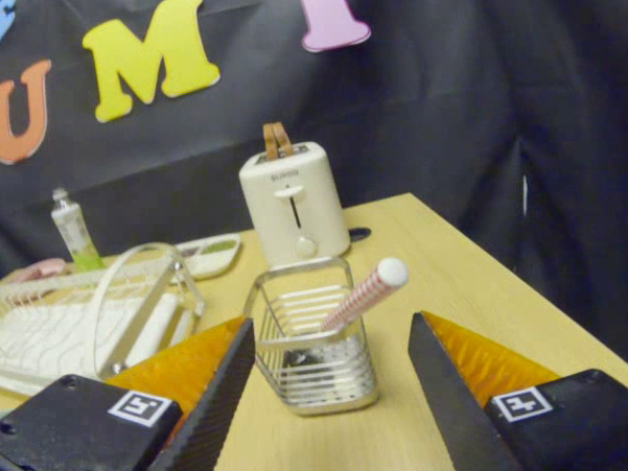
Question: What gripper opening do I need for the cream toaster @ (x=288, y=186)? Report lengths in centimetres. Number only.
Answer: 11.5

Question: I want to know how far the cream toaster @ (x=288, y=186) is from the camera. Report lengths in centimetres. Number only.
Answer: 40.5

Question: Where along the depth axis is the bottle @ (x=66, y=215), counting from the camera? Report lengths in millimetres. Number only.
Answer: 455

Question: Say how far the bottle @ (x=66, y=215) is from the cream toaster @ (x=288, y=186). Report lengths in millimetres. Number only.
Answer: 427

